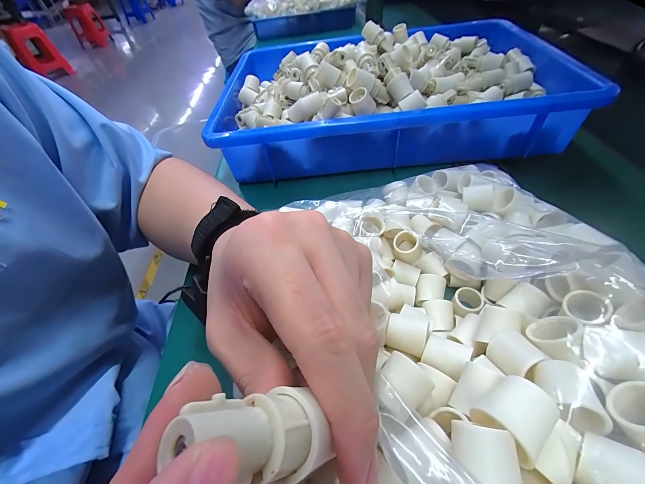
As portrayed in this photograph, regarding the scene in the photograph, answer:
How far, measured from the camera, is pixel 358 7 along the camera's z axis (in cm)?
85.1

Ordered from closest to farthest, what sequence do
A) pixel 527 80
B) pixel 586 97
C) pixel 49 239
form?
pixel 49 239
pixel 586 97
pixel 527 80

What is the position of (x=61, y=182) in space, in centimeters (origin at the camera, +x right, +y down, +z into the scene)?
(-19.1, -4.4, 20.7)

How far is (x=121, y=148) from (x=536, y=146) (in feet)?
1.465

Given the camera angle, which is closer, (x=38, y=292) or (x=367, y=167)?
(x=38, y=292)

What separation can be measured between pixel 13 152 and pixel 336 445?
0.256 meters

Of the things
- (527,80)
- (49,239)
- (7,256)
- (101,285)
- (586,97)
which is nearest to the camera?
(7,256)

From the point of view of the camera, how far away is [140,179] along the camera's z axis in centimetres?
26.9

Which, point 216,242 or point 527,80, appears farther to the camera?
point 527,80

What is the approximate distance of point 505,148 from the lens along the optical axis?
0.342m

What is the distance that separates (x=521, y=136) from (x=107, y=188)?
430mm

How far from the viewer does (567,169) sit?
341 millimetres

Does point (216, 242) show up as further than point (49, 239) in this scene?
No

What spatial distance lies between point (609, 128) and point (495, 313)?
85.1cm

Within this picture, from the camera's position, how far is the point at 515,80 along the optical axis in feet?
1.202

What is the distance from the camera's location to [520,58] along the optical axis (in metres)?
0.387

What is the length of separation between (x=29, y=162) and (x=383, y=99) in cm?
31.5

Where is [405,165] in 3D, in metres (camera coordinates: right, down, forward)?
(0.102, -0.094, 0.349)

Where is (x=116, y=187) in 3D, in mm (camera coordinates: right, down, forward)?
(-186, -50, 257)

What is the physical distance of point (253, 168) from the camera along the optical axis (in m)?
0.359

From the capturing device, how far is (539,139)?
1.079ft

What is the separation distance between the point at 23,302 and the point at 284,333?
199 mm

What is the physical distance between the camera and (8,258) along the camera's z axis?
0.171 metres
